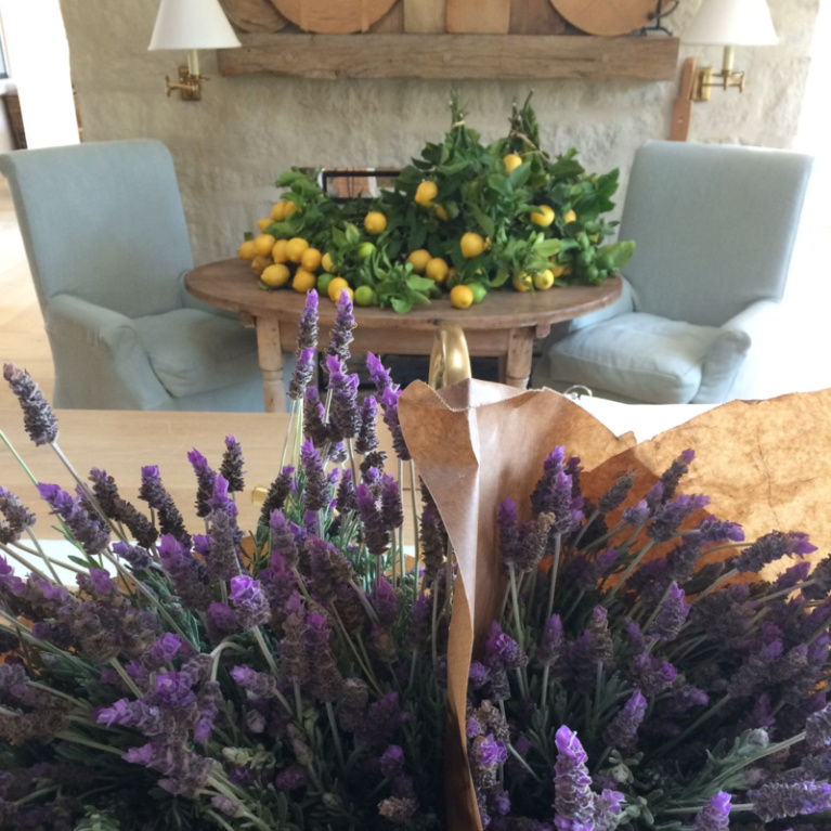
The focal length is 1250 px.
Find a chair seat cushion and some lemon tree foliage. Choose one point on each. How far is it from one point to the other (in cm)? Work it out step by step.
Chair seat cushion: pixel (636, 358), depth ≈ 366.0 cm
Lemon tree foliage: pixel (448, 223), depth ≈ 346.3 cm
Difference in the image plane ≈ 66.7 cm
Depth difference = 366.0 − 346.3 = 19.7 cm
Straight-line distance = √(difference in the image plane² + depth difference²) = √(66.7² + 19.7²) = 69.5 cm
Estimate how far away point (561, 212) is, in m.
3.550
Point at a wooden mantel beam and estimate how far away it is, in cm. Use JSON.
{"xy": [452, 56], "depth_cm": 427.4}
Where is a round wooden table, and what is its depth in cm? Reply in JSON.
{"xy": [395, 330], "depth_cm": 342.6}
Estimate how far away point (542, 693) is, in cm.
162.2
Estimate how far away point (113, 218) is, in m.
3.998
